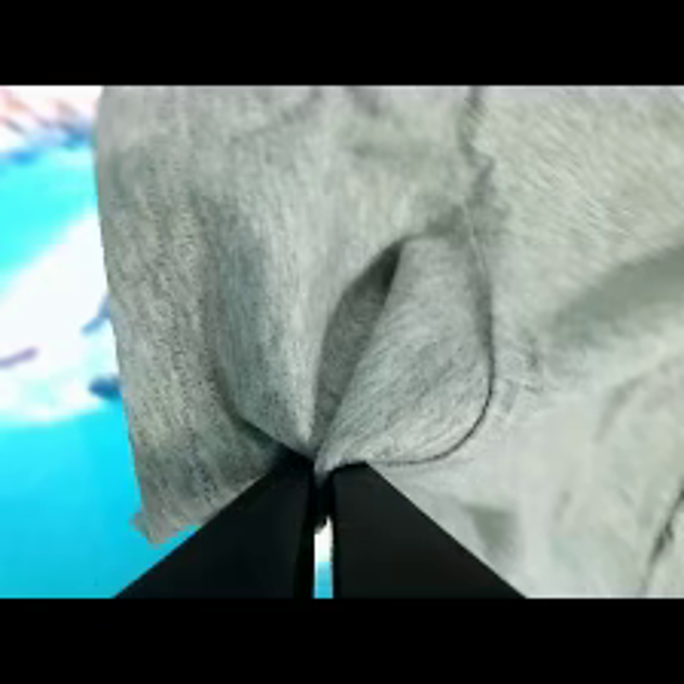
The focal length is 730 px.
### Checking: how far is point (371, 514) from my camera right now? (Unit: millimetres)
It's roughly 131 mm from the lens.

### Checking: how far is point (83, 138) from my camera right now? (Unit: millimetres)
It's roughly 179 mm from the lens.

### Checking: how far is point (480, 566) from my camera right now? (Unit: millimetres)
It's roughly 113 mm from the lens.

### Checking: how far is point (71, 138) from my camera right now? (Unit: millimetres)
It's roughly 178 mm from the lens.

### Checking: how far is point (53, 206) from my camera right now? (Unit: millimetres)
It's roughly 183 mm from the lens.

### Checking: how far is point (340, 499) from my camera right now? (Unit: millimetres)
It's roughly 142 mm from the lens.

